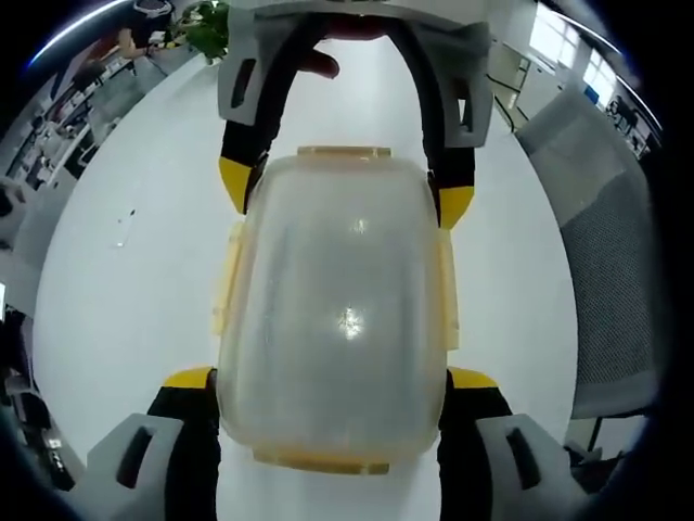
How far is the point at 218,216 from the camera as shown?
21.4cm

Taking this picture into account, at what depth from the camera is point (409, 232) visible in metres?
0.122

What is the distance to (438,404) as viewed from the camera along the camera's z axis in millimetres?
89

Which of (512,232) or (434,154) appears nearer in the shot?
(434,154)

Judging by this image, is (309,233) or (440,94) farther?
(309,233)

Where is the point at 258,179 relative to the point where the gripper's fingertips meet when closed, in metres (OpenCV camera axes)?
(-0.049, -0.103, 0.008)

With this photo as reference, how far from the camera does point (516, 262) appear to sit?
181 millimetres

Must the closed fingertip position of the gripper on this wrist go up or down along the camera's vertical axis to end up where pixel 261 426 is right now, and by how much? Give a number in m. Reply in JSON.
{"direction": "down", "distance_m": 0.031}

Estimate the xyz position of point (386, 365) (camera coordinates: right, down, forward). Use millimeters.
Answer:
(22, 48, 99)

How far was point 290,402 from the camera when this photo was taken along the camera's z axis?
95mm

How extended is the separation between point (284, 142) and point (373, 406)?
0.287 meters

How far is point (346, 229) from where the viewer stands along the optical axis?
0.404 ft

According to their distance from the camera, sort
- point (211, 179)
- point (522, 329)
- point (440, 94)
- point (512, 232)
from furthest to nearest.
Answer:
point (211, 179)
point (512, 232)
point (522, 329)
point (440, 94)

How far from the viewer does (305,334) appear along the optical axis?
0.106 meters

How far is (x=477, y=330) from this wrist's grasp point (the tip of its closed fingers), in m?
0.122

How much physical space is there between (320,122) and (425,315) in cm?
27.5

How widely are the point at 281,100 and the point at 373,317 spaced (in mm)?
121

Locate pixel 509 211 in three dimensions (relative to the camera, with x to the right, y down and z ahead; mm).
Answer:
(188, -58, 201)

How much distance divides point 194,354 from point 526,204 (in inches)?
15.38

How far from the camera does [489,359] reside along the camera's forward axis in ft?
0.494

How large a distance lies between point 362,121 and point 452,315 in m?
0.264

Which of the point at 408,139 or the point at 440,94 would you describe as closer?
the point at 440,94

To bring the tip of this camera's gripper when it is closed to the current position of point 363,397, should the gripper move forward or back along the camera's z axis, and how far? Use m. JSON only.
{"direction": "back", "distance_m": 0.030}

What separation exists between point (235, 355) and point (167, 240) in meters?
0.200

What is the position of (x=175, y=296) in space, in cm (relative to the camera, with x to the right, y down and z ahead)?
(-16.6, 3.4, 18.6)

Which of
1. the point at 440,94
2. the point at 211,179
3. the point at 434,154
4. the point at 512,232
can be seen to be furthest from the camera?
the point at 211,179

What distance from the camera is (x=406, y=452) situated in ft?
0.273
